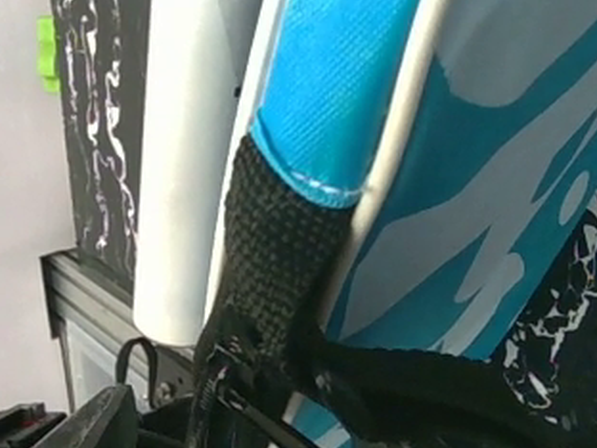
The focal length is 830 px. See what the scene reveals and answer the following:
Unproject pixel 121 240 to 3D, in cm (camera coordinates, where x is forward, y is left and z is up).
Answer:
(71.4, 15.4, -1.5)

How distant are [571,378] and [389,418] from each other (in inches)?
10.79

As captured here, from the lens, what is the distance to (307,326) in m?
0.13

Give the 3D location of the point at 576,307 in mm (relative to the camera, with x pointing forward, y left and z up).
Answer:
(363, -120, -37)

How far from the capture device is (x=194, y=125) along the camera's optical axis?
48.6 centimetres

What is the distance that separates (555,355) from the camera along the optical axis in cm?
37.8

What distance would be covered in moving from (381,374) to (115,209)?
1.960ft

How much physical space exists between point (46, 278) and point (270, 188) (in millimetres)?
780

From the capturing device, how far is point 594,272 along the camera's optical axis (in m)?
0.35

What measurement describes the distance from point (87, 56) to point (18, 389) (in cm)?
38.4

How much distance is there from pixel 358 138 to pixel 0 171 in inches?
29.16

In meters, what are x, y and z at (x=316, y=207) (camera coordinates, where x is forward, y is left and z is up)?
(0.123, -0.002, 0.002)

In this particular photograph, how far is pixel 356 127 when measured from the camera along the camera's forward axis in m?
0.12

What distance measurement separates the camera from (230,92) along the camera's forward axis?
47.8 cm

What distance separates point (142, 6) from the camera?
602 mm

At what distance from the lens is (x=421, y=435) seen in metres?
0.12

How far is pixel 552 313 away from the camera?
14.76 inches
